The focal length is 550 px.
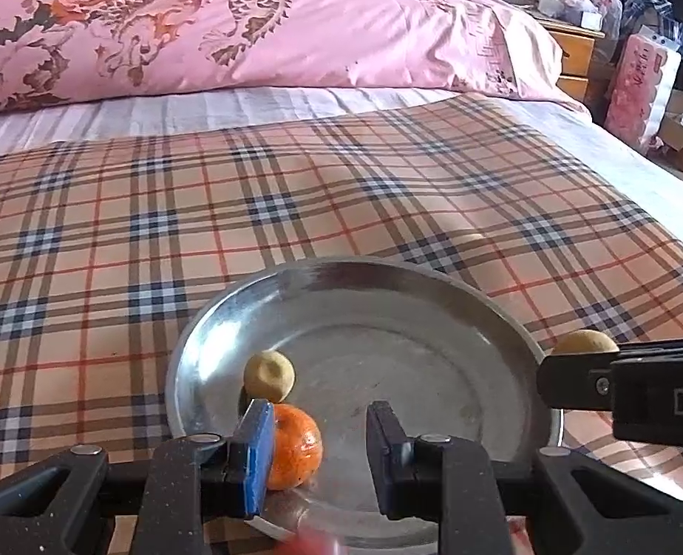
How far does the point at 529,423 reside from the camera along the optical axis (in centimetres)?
28.2

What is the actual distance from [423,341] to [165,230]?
0.222 m

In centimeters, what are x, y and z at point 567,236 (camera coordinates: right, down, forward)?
(18.4, -3.4, 42.2)

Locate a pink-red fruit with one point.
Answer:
(313, 549)

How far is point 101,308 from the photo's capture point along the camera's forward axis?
343 mm

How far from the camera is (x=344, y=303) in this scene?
1.183 ft

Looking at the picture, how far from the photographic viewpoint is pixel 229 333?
319 millimetres

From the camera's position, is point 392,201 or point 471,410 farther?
point 392,201

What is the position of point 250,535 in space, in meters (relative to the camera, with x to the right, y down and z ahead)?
(-0.041, 0.117, 0.228)

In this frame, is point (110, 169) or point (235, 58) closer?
point (110, 169)

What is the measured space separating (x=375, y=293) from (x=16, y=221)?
1.042ft

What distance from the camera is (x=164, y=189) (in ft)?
1.537

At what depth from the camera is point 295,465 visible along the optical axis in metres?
0.240

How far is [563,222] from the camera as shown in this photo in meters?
0.434

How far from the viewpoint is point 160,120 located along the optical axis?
67.0 centimetres

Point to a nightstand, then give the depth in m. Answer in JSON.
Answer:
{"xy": [575, 50], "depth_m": 1.956}

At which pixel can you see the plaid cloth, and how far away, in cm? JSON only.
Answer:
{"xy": [61, 272], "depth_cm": 37.1}

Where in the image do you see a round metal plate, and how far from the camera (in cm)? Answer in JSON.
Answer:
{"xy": [431, 316], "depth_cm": 35.5}

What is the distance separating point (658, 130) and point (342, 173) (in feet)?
7.530

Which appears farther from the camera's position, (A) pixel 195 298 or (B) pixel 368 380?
(A) pixel 195 298

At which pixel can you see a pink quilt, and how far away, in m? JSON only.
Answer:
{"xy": [179, 13], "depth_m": 0.741}

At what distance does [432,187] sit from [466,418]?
0.249 meters

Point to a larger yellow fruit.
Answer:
[586,342]
